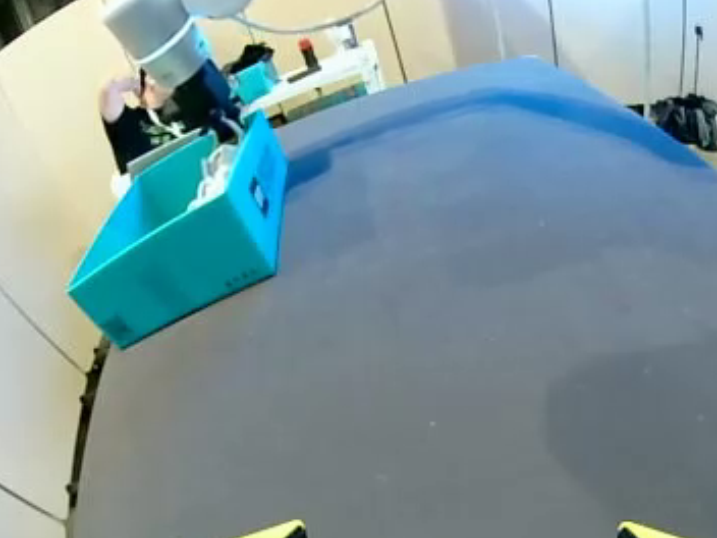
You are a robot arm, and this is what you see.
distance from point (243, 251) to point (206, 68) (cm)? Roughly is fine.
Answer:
~33 cm
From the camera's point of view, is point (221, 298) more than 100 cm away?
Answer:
no
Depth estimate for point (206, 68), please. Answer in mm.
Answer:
~623 mm
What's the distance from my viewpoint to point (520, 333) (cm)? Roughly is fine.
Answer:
~37 cm
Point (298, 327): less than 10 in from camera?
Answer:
no
